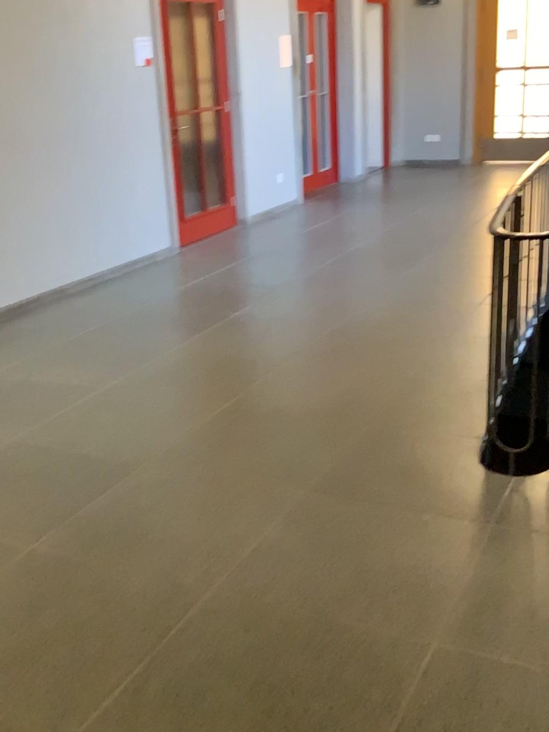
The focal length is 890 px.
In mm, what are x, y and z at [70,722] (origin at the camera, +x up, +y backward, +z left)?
(-861, -2207, 492)

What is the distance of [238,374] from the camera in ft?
14.8

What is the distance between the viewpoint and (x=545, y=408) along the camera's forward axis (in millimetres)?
3302

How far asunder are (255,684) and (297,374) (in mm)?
2313

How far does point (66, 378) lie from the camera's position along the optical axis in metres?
4.57

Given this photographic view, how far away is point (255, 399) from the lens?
4.18 meters

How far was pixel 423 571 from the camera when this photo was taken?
2755 millimetres

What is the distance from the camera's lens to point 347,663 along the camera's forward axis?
2.37 meters

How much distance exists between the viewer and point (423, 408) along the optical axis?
4003mm

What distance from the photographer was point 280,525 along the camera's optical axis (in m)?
3.06

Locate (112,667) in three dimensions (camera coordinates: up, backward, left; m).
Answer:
(-0.79, -2.40, 0.43)

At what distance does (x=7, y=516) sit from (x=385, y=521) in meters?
1.33

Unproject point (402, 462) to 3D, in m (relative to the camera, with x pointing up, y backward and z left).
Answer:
(-0.37, -3.48, -0.50)

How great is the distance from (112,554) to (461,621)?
113 cm

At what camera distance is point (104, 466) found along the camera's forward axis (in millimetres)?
3572
